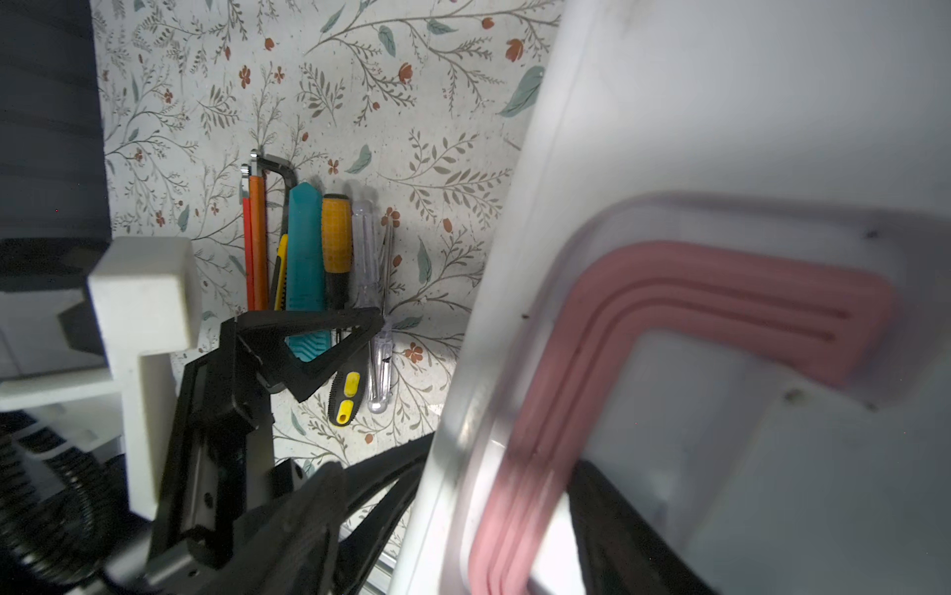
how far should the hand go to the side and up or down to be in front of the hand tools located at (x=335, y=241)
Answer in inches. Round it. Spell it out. left: four inches / up: zero inches
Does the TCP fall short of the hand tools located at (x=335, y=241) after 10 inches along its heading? no
